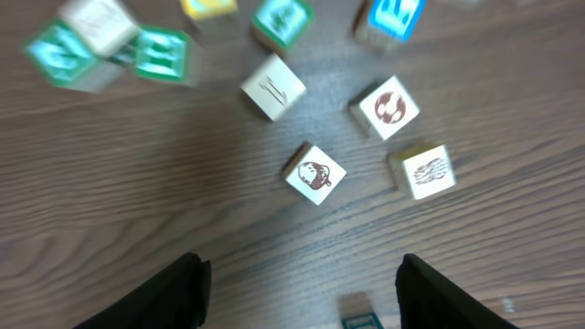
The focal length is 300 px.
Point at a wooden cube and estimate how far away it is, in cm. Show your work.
Pixel: (272, 87)
Edge pixels: (256, 105), (291, 70)
Apparent span = √((291 − 256)² + (105 − 70)²) = 49 px
True span ≈ 3.1 cm
Distance = focal length × true span / apparent span = 300 × 3.1 / 49 = 19.0 cm
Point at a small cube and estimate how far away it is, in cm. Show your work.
Pixel: (313, 174)
Edge pixels: (299, 190), (327, 156)
Apparent span = √((327 − 299)² + (190 − 156)²) = 44 px
True span ≈ 3.0 cm
Distance = focal length × true span / apparent span = 300 × 3.0 / 44 = 20.5 cm
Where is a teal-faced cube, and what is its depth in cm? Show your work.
Pixel: (165, 60)
Edge pixels: (162, 80), (170, 31)
Apparent span = √((170 − 162)² + (80 − 31)²) = 50 px
True span ≈ 3.0 cm
Distance = focal length × true span / apparent span = 300 × 3.0 / 50 = 18.0 cm
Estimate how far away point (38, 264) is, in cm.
22.6
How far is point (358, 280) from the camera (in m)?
0.246
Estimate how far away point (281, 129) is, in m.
0.223
